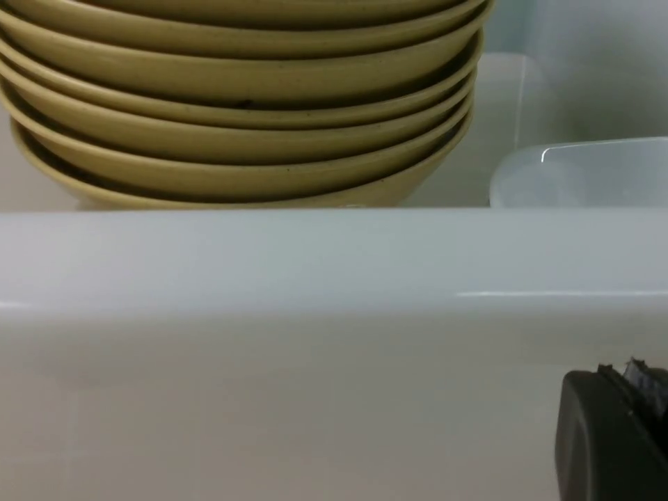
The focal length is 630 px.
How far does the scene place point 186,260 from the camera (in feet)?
0.375

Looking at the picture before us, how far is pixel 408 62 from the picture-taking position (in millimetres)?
219

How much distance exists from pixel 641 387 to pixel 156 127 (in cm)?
17.4

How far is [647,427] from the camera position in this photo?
0.092m

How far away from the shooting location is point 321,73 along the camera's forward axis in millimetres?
208

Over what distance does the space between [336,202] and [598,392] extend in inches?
5.99

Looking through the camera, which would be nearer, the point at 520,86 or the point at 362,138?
the point at 362,138

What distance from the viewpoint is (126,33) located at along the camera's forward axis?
202 millimetres

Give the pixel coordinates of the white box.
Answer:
[350,277]

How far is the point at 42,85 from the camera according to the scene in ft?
0.765

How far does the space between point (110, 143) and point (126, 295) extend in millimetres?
140

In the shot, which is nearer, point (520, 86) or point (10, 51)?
point (10, 51)

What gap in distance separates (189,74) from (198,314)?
119mm

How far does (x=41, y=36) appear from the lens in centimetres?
21.6

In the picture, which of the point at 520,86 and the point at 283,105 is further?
the point at 520,86

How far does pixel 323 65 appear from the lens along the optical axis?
205 millimetres

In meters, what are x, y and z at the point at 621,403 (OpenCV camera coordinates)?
(0.045, 0.024, 0.097)

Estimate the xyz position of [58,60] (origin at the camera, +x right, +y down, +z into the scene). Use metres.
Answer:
(-0.092, -0.064, 0.222)
